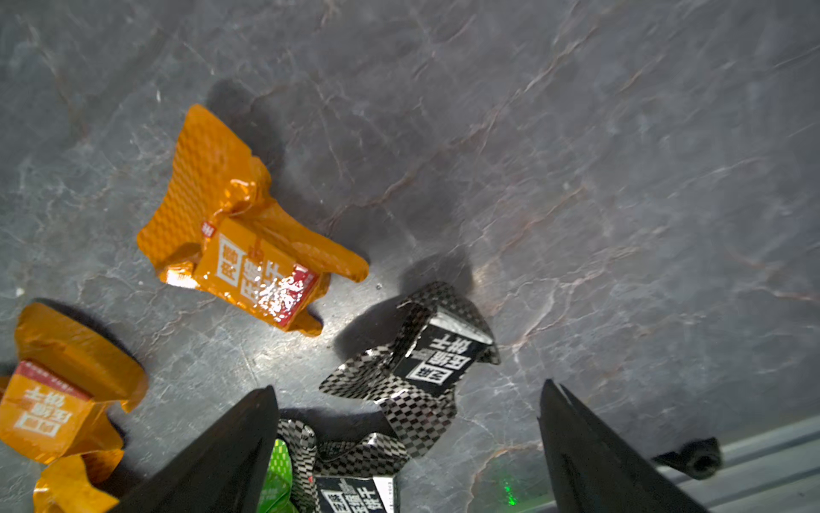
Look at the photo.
end effector advance needed to reach the black cookie at x=426, y=360: 30 mm
